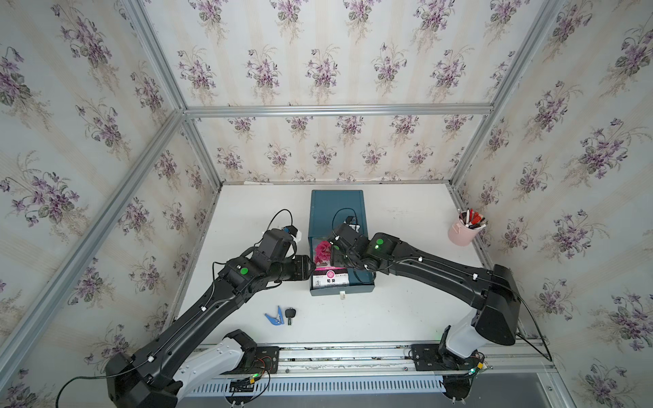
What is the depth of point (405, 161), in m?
1.196
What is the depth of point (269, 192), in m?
1.245
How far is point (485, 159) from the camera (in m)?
1.055
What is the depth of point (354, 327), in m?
0.816
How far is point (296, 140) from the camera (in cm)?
109.9
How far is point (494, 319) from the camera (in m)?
0.422
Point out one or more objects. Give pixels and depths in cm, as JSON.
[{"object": "pens in cup", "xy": [472, 220], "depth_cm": 96.8}, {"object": "blue plastic clip", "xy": [279, 320], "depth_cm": 80.1}]
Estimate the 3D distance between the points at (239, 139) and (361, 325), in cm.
87.9
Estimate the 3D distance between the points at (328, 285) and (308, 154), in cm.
62.7
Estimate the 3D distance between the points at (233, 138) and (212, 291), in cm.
76.7
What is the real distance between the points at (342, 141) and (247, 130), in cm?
41.1
